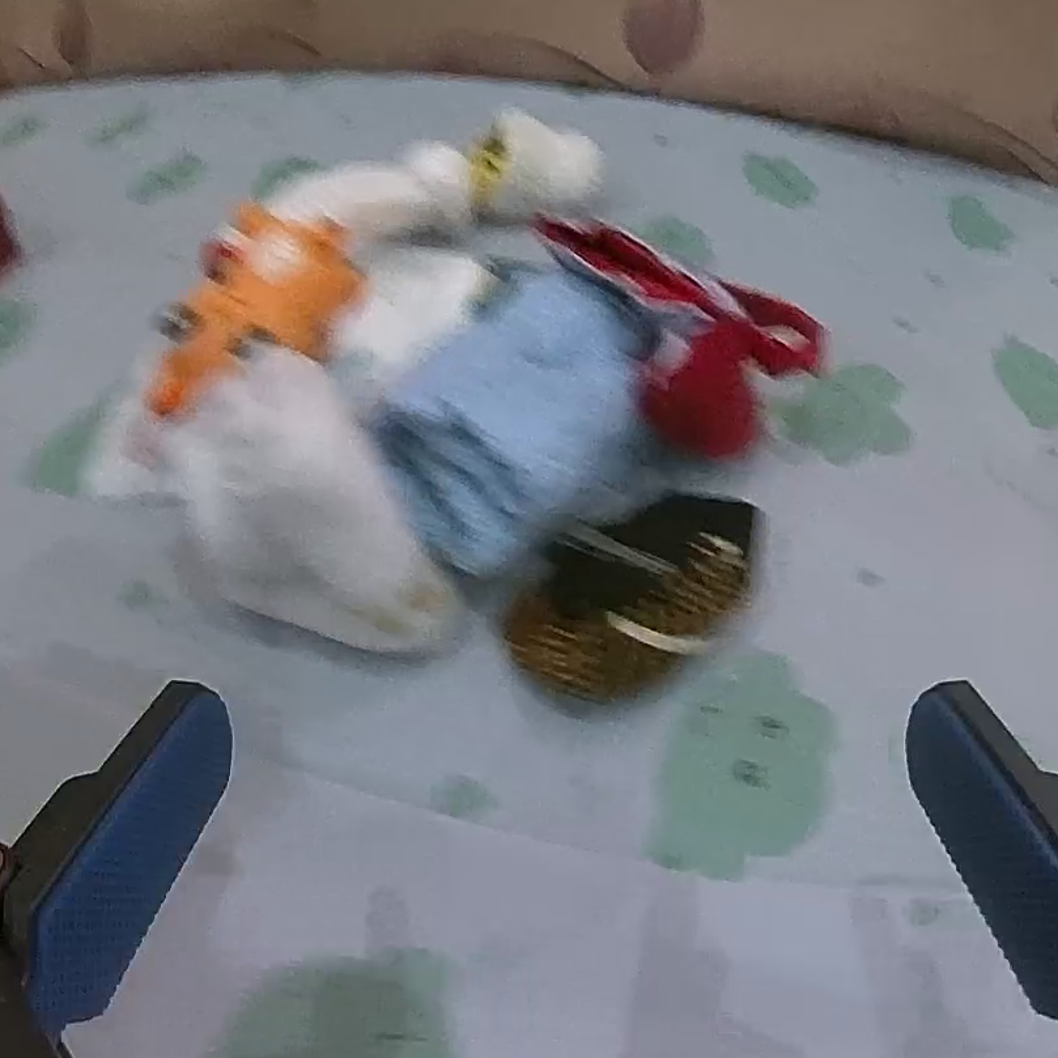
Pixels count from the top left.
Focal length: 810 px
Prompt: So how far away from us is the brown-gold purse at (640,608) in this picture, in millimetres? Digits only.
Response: 197

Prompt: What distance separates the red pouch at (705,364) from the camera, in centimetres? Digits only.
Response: 22.4

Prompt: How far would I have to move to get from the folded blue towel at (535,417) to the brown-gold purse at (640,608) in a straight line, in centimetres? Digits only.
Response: 5.4

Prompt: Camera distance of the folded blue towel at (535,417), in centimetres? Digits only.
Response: 20.1

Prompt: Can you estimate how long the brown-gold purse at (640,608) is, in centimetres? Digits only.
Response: 7.0

